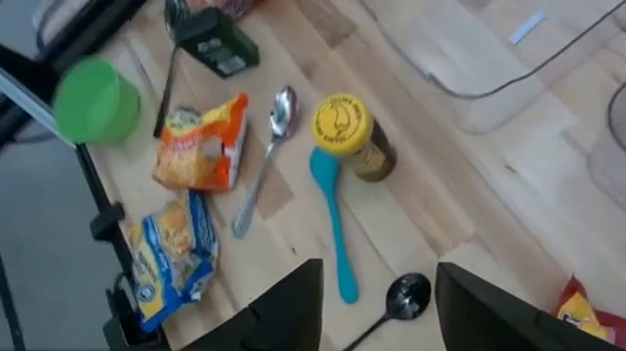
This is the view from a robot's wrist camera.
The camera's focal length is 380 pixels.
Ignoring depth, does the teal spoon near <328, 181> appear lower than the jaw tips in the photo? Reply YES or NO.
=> NO
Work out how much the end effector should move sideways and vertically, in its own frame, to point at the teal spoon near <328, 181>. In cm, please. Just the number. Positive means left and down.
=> 3, 5
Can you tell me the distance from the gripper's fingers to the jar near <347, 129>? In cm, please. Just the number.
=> 21
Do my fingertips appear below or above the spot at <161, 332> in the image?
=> above
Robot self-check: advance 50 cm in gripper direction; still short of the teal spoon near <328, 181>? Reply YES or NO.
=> NO
